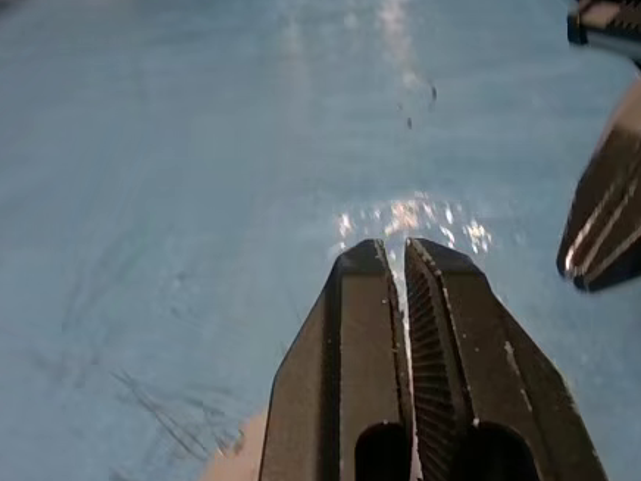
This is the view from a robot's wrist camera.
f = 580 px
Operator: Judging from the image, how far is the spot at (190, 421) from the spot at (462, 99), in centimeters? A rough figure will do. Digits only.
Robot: 21
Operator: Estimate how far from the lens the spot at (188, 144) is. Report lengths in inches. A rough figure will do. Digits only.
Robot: 12
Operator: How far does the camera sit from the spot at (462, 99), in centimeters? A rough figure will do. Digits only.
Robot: 30
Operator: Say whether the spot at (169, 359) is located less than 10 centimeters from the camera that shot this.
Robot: no
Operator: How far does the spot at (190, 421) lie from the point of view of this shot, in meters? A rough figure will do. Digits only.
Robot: 0.19
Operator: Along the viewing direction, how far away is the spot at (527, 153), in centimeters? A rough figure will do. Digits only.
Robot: 25
